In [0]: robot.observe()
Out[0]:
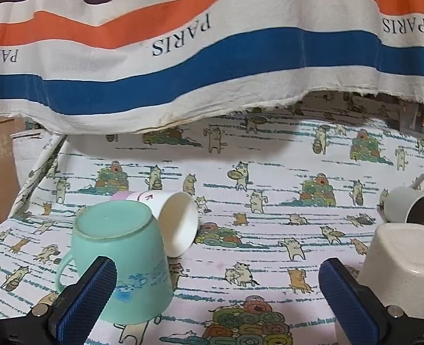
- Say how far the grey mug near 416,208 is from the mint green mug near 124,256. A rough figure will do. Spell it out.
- sixteen inches
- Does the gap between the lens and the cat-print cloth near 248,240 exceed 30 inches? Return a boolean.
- false
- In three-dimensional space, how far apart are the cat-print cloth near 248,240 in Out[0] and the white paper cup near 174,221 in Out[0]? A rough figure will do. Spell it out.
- four inches
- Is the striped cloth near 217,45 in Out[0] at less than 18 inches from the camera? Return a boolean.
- true
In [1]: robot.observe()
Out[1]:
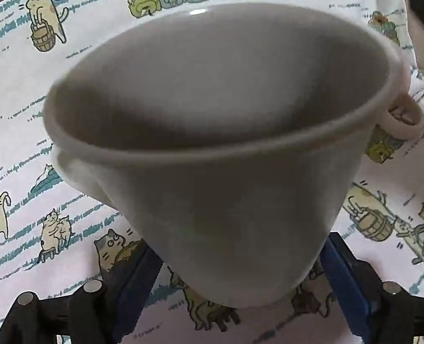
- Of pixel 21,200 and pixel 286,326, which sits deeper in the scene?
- pixel 21,200
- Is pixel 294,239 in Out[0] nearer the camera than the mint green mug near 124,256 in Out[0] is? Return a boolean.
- false
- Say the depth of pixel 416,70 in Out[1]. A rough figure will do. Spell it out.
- ten inches
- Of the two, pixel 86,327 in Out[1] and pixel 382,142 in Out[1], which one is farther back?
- pixel 382,142 in Out[1]
